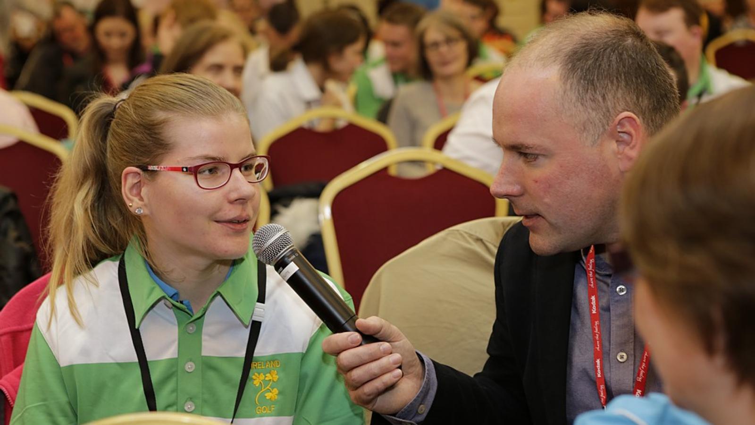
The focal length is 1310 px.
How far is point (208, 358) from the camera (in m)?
1.80
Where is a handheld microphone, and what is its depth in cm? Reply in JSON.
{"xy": [304, 280], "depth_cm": 159.9}
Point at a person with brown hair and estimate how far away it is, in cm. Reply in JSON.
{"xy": [171, 276], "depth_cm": 184.7}
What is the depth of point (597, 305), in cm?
173.6
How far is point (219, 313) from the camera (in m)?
1.82
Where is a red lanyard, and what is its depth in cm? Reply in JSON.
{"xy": [599, 341], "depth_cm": 172.1}
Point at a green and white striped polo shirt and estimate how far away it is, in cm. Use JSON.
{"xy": [180, 352], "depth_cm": 178.5}
